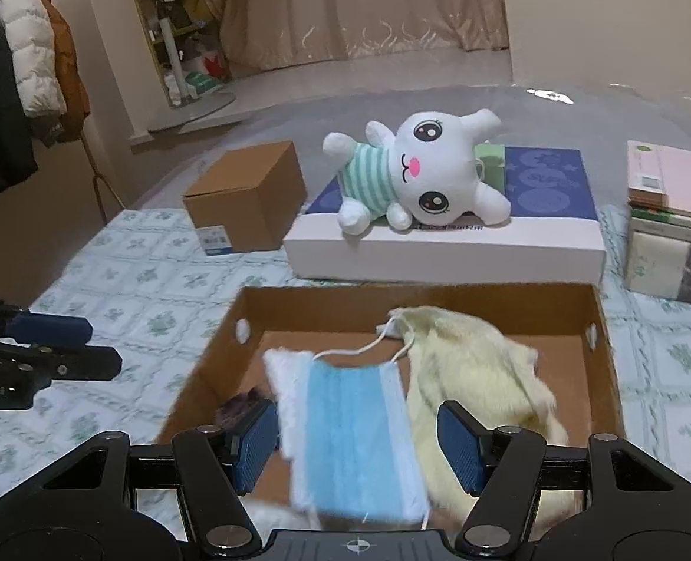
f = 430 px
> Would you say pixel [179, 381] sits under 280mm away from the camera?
no
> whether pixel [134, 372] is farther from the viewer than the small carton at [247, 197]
no
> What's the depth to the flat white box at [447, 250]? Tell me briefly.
440mm or so.
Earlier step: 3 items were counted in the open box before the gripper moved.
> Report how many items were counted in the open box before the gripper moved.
Before the gripper moved, 3 items were counted in the open box.
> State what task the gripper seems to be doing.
Handling a face mask at an open box
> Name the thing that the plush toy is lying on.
A white and blue box
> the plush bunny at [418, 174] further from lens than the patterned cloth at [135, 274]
no
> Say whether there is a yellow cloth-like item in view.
Yes, there is
